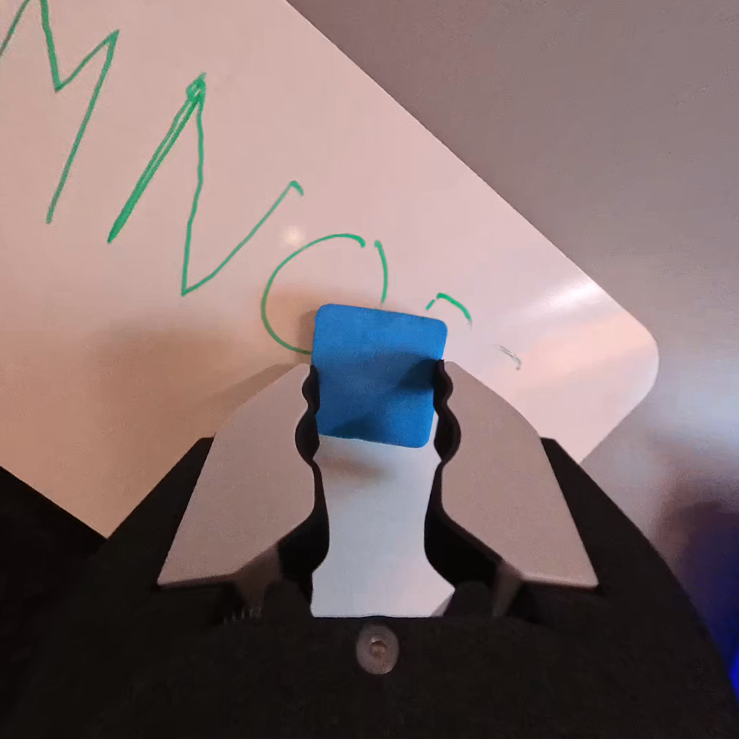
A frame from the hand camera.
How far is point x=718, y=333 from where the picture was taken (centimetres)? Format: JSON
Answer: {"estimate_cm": 15.2}
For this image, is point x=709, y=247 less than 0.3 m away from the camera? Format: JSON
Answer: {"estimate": true}
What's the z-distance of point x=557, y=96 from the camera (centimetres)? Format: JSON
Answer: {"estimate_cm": 14.6}
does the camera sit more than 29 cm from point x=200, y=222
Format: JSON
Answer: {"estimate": false}
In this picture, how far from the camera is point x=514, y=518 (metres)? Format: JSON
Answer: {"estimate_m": 0.069}
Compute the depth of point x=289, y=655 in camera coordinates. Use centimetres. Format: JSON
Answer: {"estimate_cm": 4.7}
